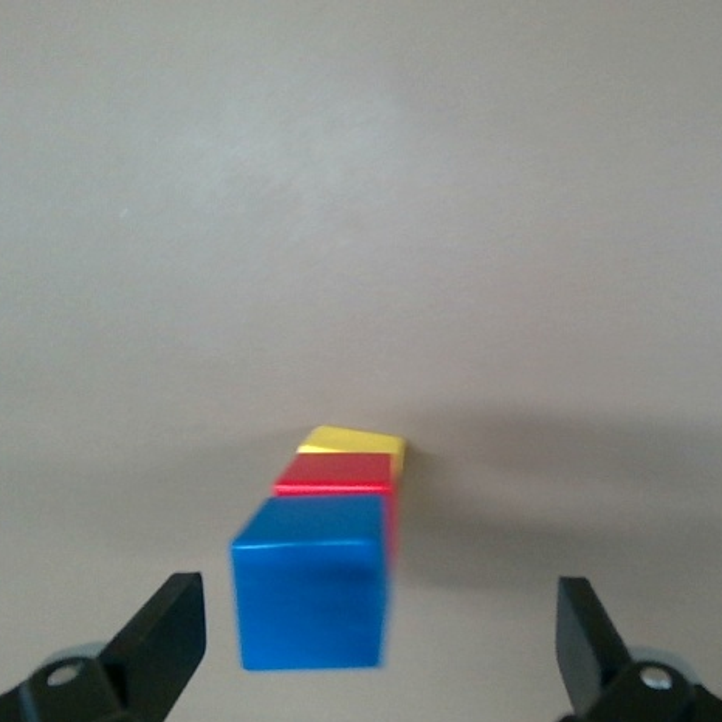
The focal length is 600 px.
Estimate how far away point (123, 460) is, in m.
0.350
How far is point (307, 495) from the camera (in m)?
0.246
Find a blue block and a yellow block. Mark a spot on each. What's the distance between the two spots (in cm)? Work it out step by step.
Blue block: pixel (307, 558), depth ≈ 20.1 cm
Yellow block: pixel (324, 437), depth ≈ 31.9 cm
Gap in the image plane ≈ 3.2 cm
Depth gap = 31.9 - 20.1 = 11.8 cm
Distance = sqrt(gap in the image plane^2 + depth gap^2) = sqrt(3.2^2 + 11.8^2) = 12.2 cm
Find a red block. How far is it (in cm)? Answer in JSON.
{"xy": [318, 473], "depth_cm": 26.1}
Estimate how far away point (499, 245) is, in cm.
32.9
